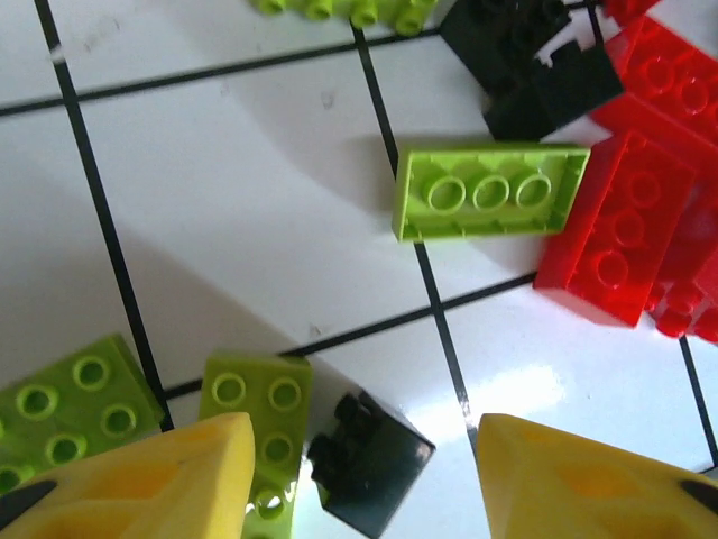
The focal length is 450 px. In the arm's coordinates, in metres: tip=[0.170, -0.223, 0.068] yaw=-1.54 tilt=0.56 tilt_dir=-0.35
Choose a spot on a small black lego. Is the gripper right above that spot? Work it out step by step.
Small black lego: pixel (377, 465)
Where the gripper would land: (321, 380)
Error right in the picture ≈ 0.011 m
Error up in the picture ≈ -0.018 m
Picture right, in the arm's axes = (cos(yaw), sin(yaw)) = (cos(-1.54), sin(-1.54)) = (0.031, -1.000)
Picture up, in the arm's axes = (-sin(yaw), cos(yaw)) = (1.000, 0.031)
Move = error right × picture right + error up × picture up = 0.011 × (0.031, -1.000) + (-0.018) × (1.000, 0.031) = (-0.018, -0.012) m
Goal = tip + move = (0.170, -0.223) + (-0.018, -0.012) = (0.152, -0.235) m
Distance to move = √((-0.018)² + (-0.012)²) = 0.022 m
Lined up (within 0.02 m)? 0.022 ≥ 0.02, so no
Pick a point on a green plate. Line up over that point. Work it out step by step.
Green plate: pixel (489, 192)
Where the gripper would land: (321, 380)
Error right in the picture ≈ 0.057 m
Error up in the picture ≈ 0.065 m
Picture right, in the arm's axes = (cos(yaw), sin(yaw)) = (cos(-1.54), sin(-1.54)) = (0.031, -1.000)
Picture up, in the arm's axes = (-sin(yaw), cos(yaw)) = (1.000, 0.031)
Move = error right × picture right + error up × picture up = 0.057 × (0.031, -1.000) + 0.065 × (1.000, 0.031) = (0.067, -0.055) m
Goal = tip + move = (0.170, -0.223) + (0.067, -0.055) = (0.237, -0.278) m
Distance to move = √(0.067² + (-0.055)²) = 0.087 m
Lined up already (within 0.02 m)? 0.087 ≥ 0.02, so no
